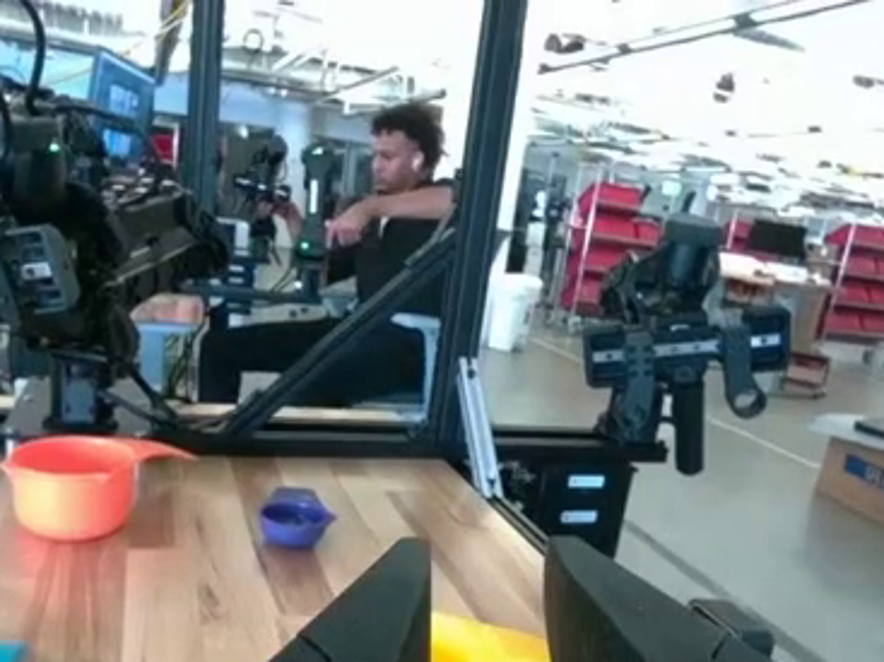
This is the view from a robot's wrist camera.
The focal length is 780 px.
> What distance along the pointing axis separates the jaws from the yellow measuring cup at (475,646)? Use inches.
10.0 in forward.
